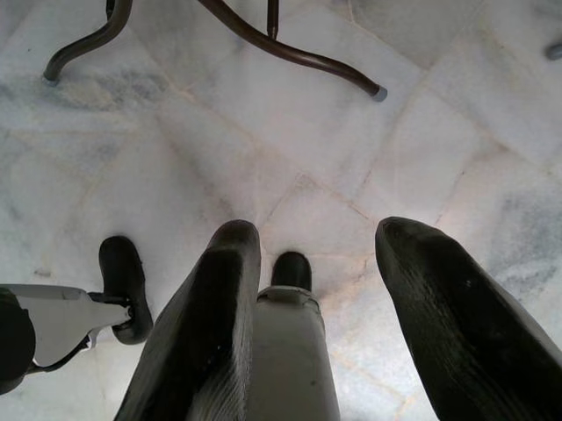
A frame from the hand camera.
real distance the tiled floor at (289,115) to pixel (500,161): 40 centimetres
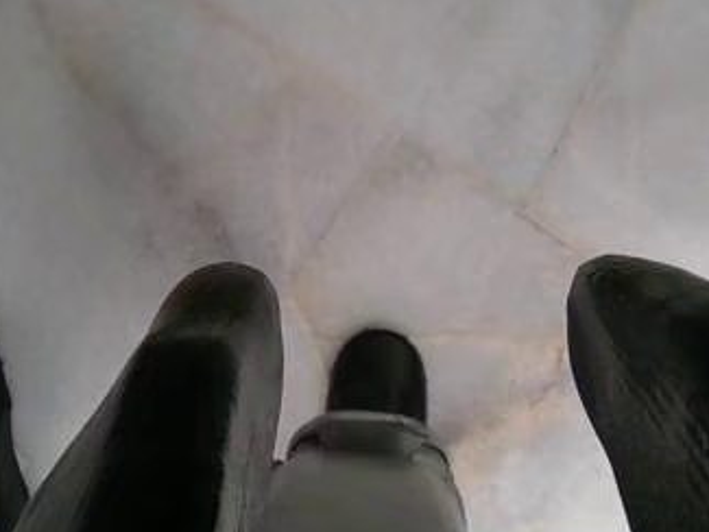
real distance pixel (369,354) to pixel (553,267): 15 centimetres
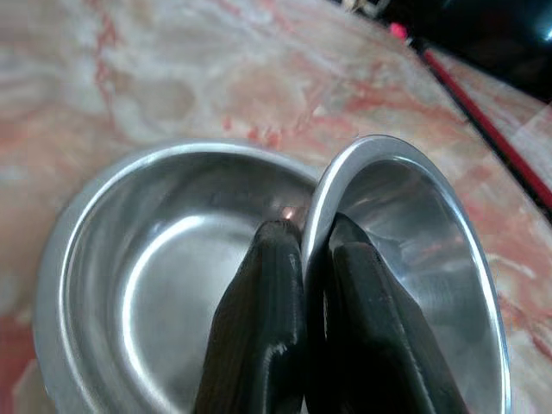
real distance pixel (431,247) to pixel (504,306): 19 centimetres
